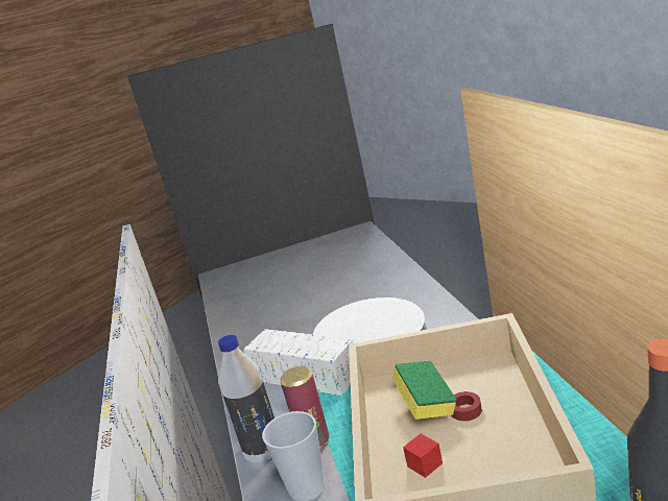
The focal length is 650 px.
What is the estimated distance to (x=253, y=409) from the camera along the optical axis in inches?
40.70

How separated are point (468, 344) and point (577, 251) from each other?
0.541 m

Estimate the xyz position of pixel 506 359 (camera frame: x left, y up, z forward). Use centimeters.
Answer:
(-31.0, -19.6, 117.4)

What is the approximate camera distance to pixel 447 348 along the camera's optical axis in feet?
3.899

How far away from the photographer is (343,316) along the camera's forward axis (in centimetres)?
143.0

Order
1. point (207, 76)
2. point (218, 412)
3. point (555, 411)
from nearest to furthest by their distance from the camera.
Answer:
point (555, 411)
point (207, 76)
point (218, 412)

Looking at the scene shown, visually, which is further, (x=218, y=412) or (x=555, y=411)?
(x=218, y=412)

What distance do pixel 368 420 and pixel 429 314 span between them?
0.350 metres

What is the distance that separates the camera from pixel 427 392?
1038 millimetres

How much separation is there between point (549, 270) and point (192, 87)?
1058 millimetres

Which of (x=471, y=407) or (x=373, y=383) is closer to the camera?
(x=471, y=407)

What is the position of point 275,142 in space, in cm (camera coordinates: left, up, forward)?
(16.4, 30.0, 181.3)

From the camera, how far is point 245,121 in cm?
177.3

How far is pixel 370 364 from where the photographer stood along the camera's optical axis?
1.202 m

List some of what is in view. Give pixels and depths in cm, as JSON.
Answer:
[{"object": "box", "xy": [303, 352], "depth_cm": 121.0}, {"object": "cup", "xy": [296, 457], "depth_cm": 92.6}, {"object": "plate", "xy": [372, 319], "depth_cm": 140.9}]

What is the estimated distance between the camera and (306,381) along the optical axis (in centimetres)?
102.0

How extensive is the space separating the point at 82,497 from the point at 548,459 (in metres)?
1.998

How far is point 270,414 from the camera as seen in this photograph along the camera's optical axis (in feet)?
3.494
